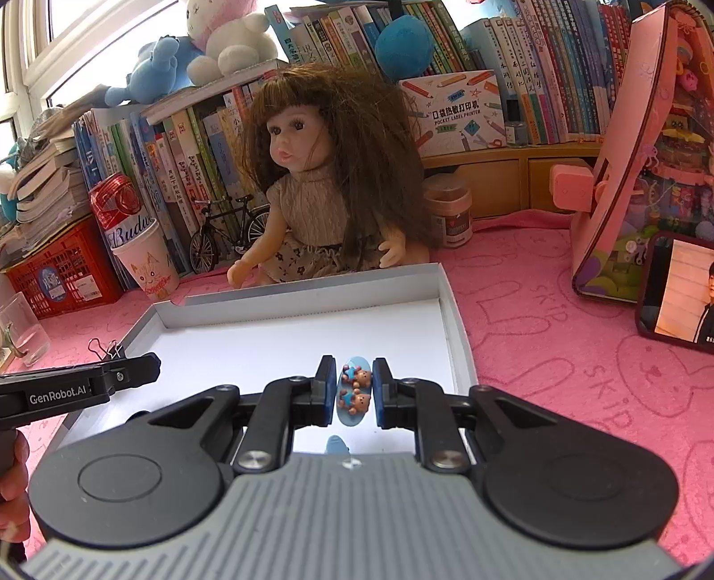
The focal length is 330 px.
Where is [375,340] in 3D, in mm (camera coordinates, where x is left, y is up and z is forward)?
(-17, -43, 254)

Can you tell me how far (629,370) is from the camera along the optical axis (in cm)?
16.4

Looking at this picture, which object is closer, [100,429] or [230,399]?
[230,399]

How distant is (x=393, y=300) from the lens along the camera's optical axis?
285mm

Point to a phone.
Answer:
(678, 295)

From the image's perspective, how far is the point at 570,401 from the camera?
165 mm

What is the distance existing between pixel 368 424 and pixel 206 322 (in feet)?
0.696

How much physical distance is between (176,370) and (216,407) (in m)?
0.237

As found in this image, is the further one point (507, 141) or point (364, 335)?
point (507, 141)

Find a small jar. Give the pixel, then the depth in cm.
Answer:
[448,209], 33.2 cm

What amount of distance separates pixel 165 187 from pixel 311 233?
264 mm

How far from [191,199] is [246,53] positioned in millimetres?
222

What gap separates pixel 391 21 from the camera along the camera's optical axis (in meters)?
0.325

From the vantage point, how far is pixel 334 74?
9.83 inches

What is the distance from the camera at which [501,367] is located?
8.08 inches

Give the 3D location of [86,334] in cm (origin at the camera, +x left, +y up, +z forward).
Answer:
(40.0, -7.5, 37.6)

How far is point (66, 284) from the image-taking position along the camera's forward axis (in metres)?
0.451

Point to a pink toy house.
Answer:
[647, 179]

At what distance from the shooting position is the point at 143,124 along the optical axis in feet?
1.205

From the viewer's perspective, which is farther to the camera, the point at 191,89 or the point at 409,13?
the point at 191,89
